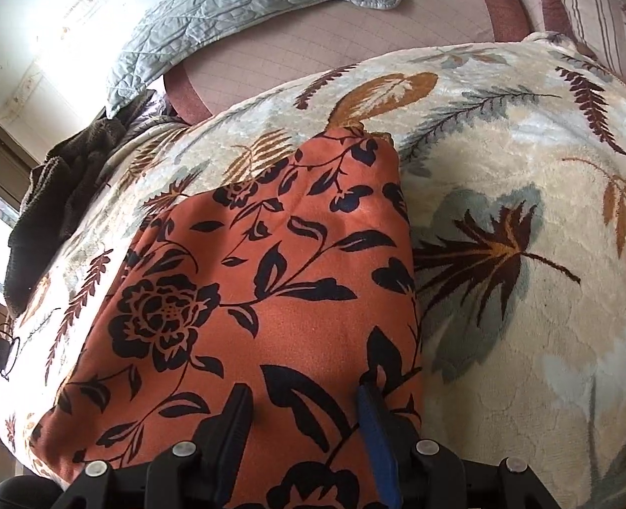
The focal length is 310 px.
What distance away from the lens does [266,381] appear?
12.1cm

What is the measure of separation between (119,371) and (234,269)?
9.8 centimetres

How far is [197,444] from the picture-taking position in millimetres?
71

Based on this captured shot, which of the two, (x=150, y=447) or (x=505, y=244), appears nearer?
(x=150, y=447)

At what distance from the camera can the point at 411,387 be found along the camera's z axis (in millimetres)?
114

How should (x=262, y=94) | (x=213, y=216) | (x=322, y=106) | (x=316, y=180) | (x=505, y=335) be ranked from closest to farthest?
(x=505, y=335), (x=316, y=180), (x=213, y=216), (x=322, y=106), (x=262, y=94)

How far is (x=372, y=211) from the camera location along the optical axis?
0.174 metres

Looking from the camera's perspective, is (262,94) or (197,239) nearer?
(197,239)

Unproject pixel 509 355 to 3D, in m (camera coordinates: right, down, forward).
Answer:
(0.105, 0.048, 0.131)

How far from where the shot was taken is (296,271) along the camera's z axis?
161 mm

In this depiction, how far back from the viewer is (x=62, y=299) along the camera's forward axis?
0.358 m

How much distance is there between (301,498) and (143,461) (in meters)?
0.082

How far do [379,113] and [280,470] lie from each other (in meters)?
0.351

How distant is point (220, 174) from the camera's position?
374mm

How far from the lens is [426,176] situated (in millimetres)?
239

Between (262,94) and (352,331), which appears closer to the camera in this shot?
(352,331)

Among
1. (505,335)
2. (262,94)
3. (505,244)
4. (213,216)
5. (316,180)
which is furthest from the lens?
(262,94)

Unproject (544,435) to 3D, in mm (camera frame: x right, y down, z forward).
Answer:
(115, 80, 97)

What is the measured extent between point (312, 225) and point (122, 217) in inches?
16.26

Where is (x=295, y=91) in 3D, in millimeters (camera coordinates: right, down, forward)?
(-26, -274, 458)

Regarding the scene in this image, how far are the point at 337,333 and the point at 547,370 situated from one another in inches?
4.50

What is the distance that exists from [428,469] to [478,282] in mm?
132

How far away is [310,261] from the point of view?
16.3 centimetres
